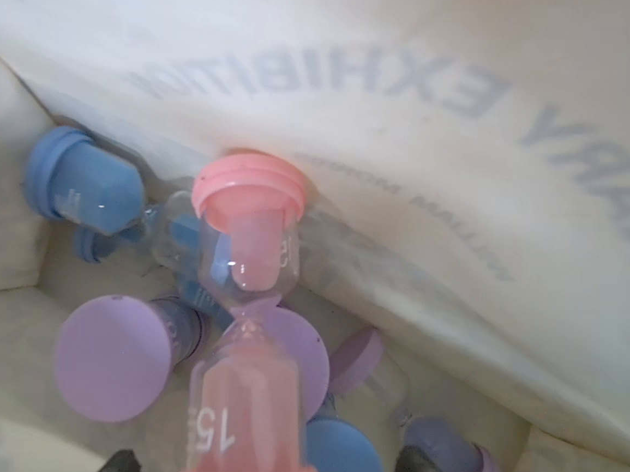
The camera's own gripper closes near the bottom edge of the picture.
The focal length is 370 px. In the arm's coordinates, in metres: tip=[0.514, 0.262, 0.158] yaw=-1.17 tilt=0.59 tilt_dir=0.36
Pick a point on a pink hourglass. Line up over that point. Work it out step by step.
Pink hourglass: pixel (246, 365)
Where the gripper would land: (268, 469)
Error right in the picture ~ -0.006 m
Error up in the picture ~ 0.023 m
Picture right, in the arm's axes = (cos(yaw), sin(yaw)) = (cos(-1.17), sin(-1.17)) = (0.390, -0.921)
Picture up, in the arm's axes = (-sin(yaw), cos(yaw)) = (0.921, 0.390)
Move = error right * picture right + error up * picture up = -0.006 * (0.390, -0.921) + 0.023 * (0.921, 0.390) = (0.019, 0.014) m
New position = tip + move = (0.514, 0.262) + (0.019, 0.014) = (0.533, 0.276) m
Distance to move = sqrt(0.019**2 + 0.014**2) = 0.024 m
Lined up already (within 0.02 m)? 0.024 >= 0.02, so no
